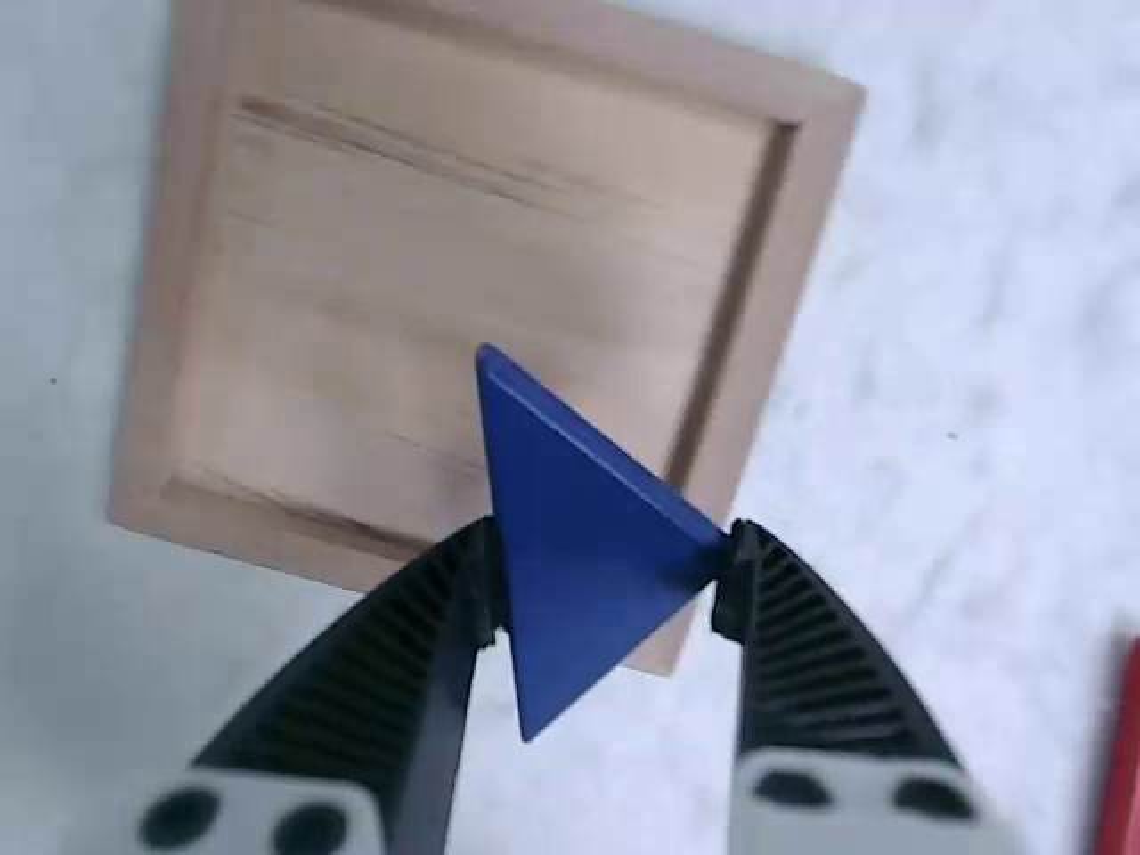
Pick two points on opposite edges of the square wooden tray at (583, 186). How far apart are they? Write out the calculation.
Real size ≈ 12.5 cm
Opposite edges: (152, 253), (784, 334)
Size in the image = √((784 − 152)² + (334 − 253)²) = 637 px
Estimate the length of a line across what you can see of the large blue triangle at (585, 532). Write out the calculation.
Real size ≈ 3.0 cm
Opposite edges: (503, 543), (704, 518)
Size in the image = √((704 − 503)² + (543 − 518)²) = 203 px
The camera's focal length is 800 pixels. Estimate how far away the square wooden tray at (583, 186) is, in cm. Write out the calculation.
Distance = focal length × real size ÷ size in the image = 800 × 12.5 ÷ 637 = 15.7 cm
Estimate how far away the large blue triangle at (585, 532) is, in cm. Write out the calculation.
Distance = focal length × real size ÷ size in the image = 800 × 3.0 ÷ 203 = 11.8 cm
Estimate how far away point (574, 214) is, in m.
0.156
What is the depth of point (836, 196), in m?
0.157
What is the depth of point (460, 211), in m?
0.156
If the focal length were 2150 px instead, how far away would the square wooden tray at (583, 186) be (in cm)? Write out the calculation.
Distance = focal length × real size ÷ size in the image = 2150 × 12.5 ÷ 637 = 42.2 cm
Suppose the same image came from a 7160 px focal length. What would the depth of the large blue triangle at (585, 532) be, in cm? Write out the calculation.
Distance = focal length × real size ÷ size in the image = 7160 × 3.0 ÷ 203 = 105.8 cm
